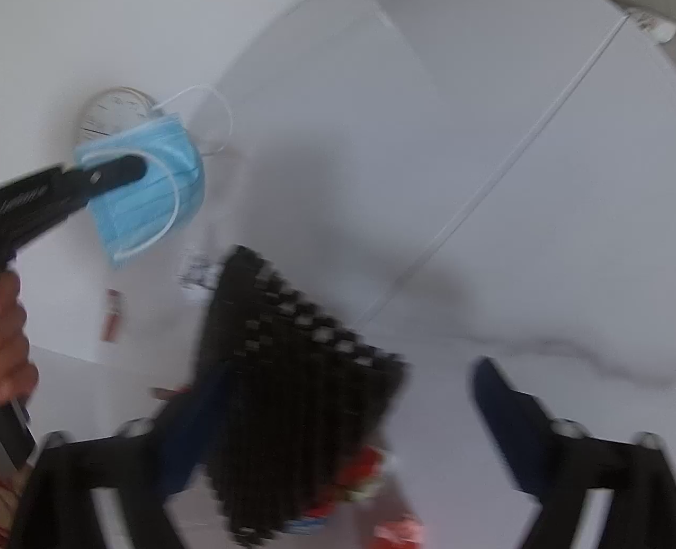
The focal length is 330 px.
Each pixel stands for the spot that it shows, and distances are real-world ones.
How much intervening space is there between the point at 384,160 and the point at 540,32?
189 mm

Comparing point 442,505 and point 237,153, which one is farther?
point 237,153

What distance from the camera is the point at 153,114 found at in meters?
0.622

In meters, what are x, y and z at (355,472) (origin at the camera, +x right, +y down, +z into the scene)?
(0.007, 0.093, 0.134)

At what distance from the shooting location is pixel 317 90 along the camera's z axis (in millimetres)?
351

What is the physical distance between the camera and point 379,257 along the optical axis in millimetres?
217

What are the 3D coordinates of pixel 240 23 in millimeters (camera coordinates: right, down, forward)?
(-252, -628, 616)

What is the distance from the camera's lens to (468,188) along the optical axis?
0.189 meters

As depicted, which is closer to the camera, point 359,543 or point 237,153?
point 359,543

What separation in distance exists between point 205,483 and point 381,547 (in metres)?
0.213

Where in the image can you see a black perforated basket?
[300, 403]

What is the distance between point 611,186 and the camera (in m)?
0.130

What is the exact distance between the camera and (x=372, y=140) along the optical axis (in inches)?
10.18

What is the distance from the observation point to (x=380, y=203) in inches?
9.09

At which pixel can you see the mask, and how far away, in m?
(151, 201), 0.171 m

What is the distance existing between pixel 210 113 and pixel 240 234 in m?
0.466

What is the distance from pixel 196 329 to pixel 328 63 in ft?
1.202

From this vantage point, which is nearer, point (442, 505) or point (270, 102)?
point (442, 505)

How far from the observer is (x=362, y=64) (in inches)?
12.31
